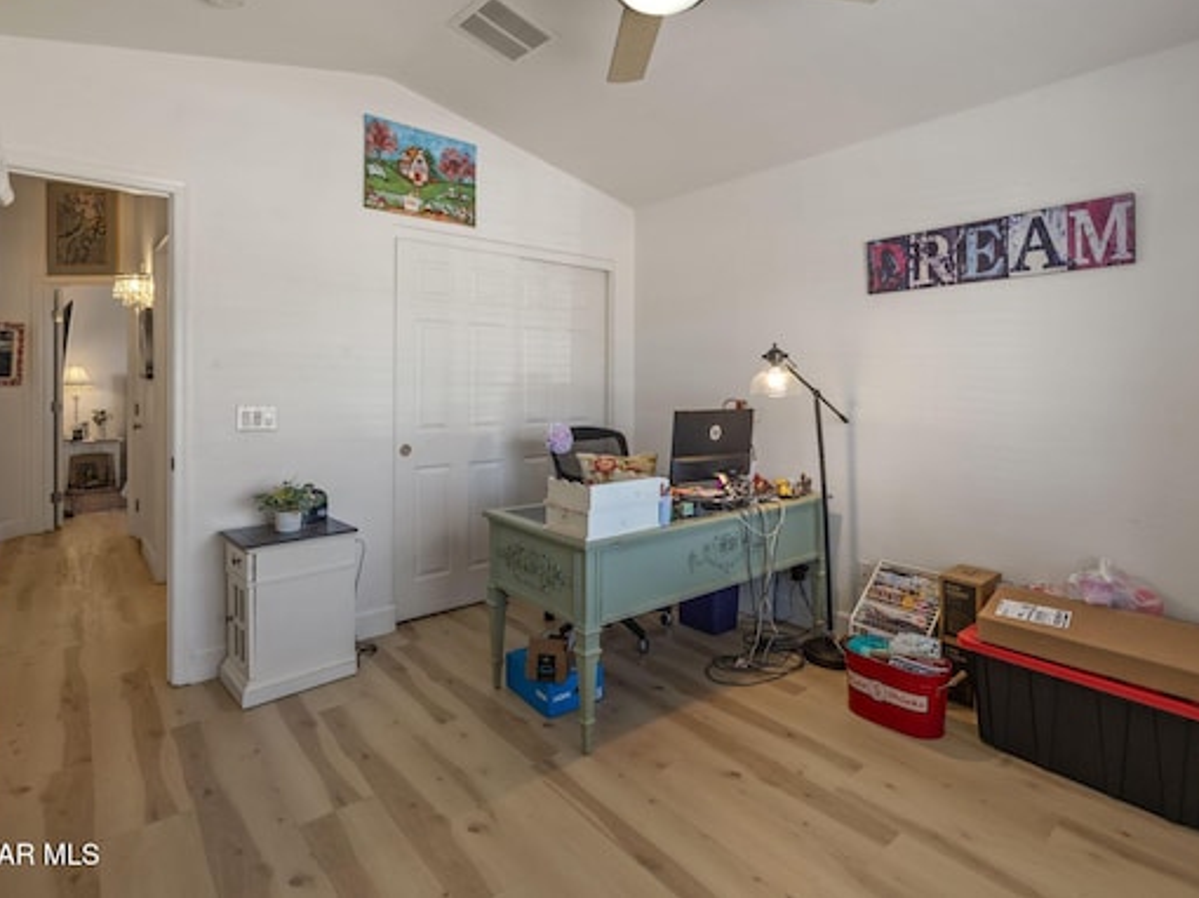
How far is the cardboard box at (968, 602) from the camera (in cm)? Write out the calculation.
Edges: (956, 565), (956, 638)
True size ~ 29.1 cm
Apparent size = 638 - 565 = 73 px
Focal length ~ 640 px
Distance from the camera = focal length * true size / apparent size = 640 * 29.1 / 73 = 255.1 cm
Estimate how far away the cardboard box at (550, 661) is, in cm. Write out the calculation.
Edges: (547, 634), (547, 683)
True size ~ 19.3 cm
Apparent size = 683 - 634 = 49 px
Distance from the camera = focal length * true size / apparent size = 640 * 19.3 / 49 = 252.1 cm
